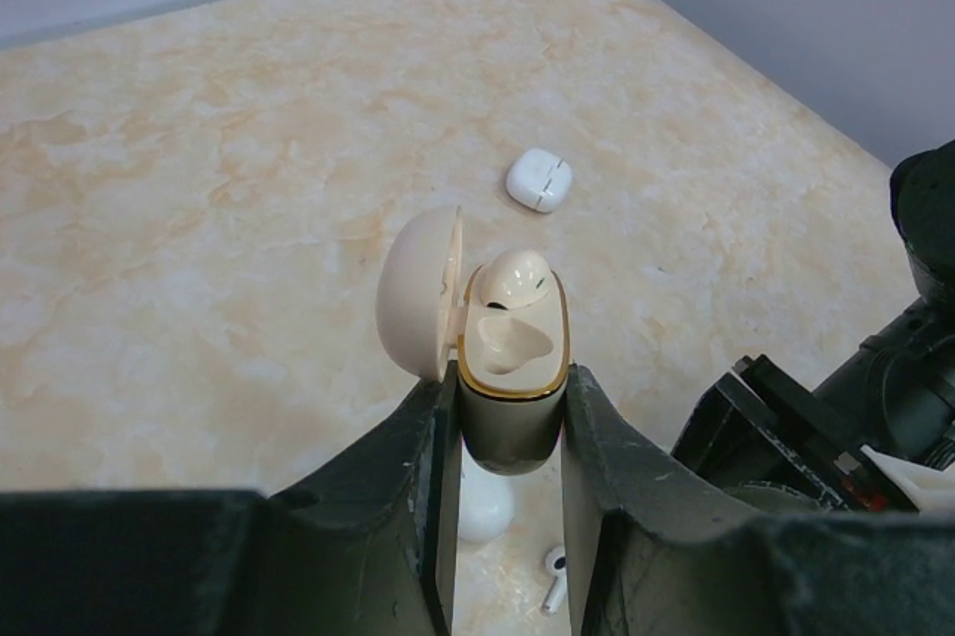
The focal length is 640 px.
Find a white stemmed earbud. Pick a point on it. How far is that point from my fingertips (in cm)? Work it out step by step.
Where the fingertips would meet: pixel (509, 382), depth: about 14.9 cm
White stemmed earbud: pixel (518, 281), depth: about 12.7 cm
Forward = object depth - fingertip depth = 12.7 - 14.9 = -2.2 cm
Right of the fingertips: about 0.2 cm
Down from the fingertips: about -2.3 cm
Straight-line distance = sqrt(forward^2 + right^2 + down^2) = sqrt((-2.2)^2 + 0.2^2 + (-2.3)^2) = 3.2 cm
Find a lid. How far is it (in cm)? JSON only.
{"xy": [418, 284], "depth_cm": 11.8}
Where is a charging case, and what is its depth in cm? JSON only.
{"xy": [509, 343], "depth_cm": 12.4}
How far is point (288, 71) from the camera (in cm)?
48.4
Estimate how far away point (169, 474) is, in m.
0.298
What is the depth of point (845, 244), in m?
0.583
